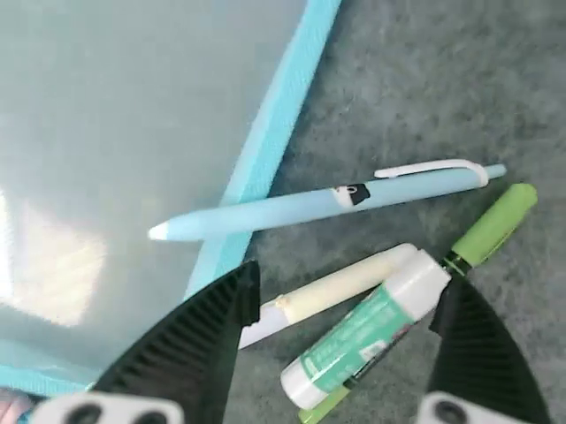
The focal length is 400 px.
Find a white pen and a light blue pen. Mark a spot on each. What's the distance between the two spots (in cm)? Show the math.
White pen: pixel (336, 286), depth ≈ 17.3 cm
Light blue pen: pixel (327, 203), depth ≈ 15.6 cm
Difference in the image plane ≈ 3.6 cm
Depth difference = 17.3 - 15.6 = 1.7 cm
Total distance = √(difference in the image plane² + depth difference²) = √(3.6² + 1.7²) = 4.0 cm
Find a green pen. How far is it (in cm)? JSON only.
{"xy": [491, 225], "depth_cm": 17.0}
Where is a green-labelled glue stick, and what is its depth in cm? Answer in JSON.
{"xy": [376, 331], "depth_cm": 16.2}
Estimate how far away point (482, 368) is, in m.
0.086
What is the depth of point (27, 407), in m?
0.179
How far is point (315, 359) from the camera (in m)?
0.171
